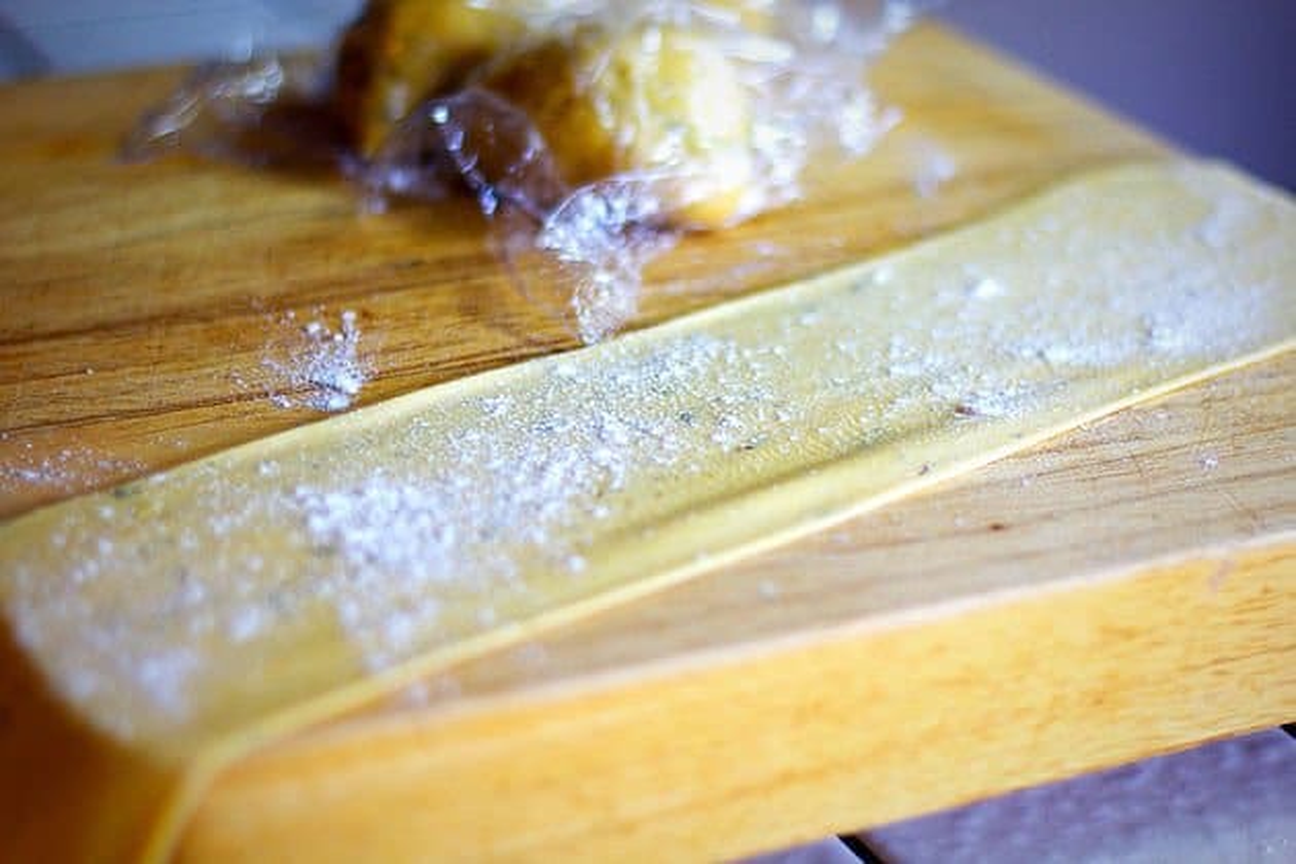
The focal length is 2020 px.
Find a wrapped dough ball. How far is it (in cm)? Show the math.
Location: (640, 114)
Endpoints: (507, 58), (753, 167)
Span in the image = √((753 - 507)² + (167 - 58)²) = 269 px
Real span ≈ 7.5 cm
Distance from the camera = focal length · real span / span in the image = 2020 · 7.5 / 269 = 56.3 cm
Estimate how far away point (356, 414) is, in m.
0.47
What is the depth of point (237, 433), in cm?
46.5
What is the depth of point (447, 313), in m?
0.52
